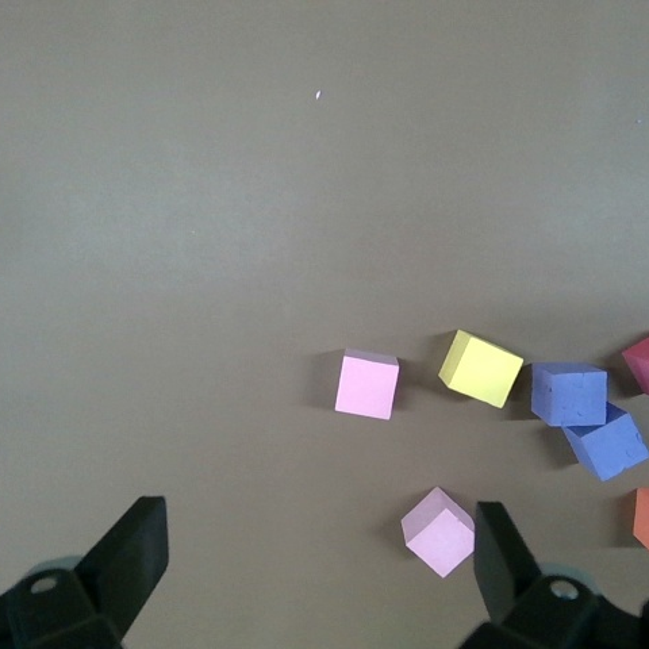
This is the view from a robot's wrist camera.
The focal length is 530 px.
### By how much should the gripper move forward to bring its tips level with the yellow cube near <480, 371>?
39.8 centimetres.

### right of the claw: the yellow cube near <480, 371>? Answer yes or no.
Yes.

